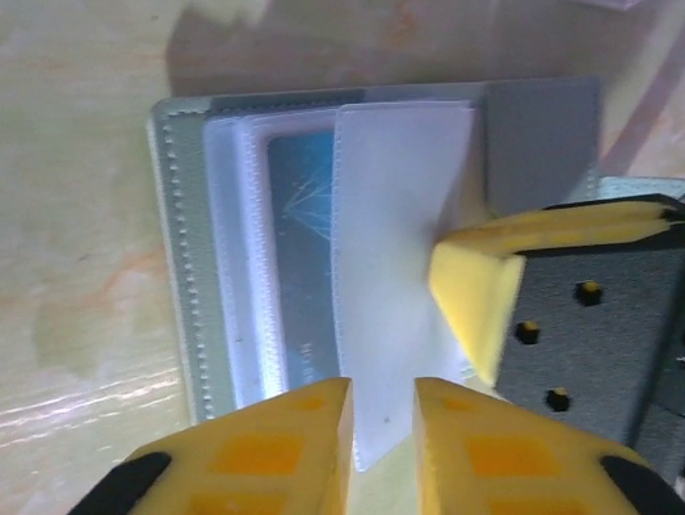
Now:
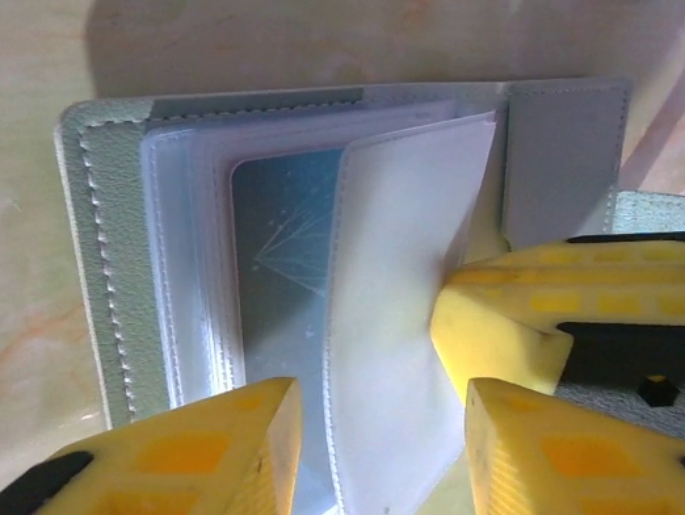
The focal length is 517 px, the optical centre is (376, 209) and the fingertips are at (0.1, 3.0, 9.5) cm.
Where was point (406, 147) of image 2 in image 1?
[390, 118]
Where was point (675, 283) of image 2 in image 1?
[617, 223]
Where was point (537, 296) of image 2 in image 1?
[508, 239]
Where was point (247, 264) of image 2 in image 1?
[278, 214]
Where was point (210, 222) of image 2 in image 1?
[251, 183]
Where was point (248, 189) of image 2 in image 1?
[278, 158]
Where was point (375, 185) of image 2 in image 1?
[367, 148]
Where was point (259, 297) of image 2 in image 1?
[287, 239]
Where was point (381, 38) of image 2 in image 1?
[376, 51]
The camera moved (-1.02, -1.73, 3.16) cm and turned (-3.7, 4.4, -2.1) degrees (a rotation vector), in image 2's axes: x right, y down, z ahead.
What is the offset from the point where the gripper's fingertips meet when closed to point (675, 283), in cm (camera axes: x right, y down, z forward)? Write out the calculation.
Same point in image 1: (617, 223)
Lens distortion: small
Corrected for the turn = (617, 223) rotated by (3.7, -4.4, 2.1) degrees = (570, 198)
Disparity in x = 570 - 675 = -105 px
Pixels from centre = 570 - 376 = 194 px
Depth = (focal length · move right - pixels from centre · move ahead) / disparity = (517 · (-1.02) - 194 · 3.16) / (-105) = (-527.34 - 613.04) / (-105) = -1140.38 / (-105) = 10.9 cm
Right of the camera = (x - centre x) · depth / focal length = (675 - 376) · 10.9 / 517 = 6.3 cm
Down from the camera = (y - centre y) · depth / focal length = (283 - 209) · 10.9 / 517 = 1.6 cm
From the fingertips = (right, down, depth) - fingertips = (6.3, 1.6, 10.9) - (0.1, 3.0, 9.5) = (6.2, -1.4, 1.4) cm
Between the fingers? no
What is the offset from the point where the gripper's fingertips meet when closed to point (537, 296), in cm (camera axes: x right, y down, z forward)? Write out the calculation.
Same point in image 1: (508, 239)
Lens distortion: small
Corrected for the turn = (508, 239) rotated by (3.7, -4.4, 2.1) degrees = (466, 209)
Disparity in y = 209 - 296 = -87 px
Pixels from centre = 209 - 209 = 0 px
Depth = (focal length · move down - pixels from centre · move ahead) / disparity = (517 · (-1.73) - 0 · 3.16) / (-87) = (-894.41 - 0) / (-87) = -894.41 / (-87) = 10.3 cm
Right of the camera = (x - centre x) · depth / focal length = (537 - 376) · 10.3 / 517 = 3.2 cm
Down from the camera = (y - centre y) · depth / focal length = (296 - 209) · 10.3 / 517 = 1.7 cm
From the fingertips = (right, down, depth) - fingertips = (3.2, 1.7, 10.3) - (0.1, 3.0, 9.5) = (3.1, -1.3, 0.8) cm
Between the fingers? maybe
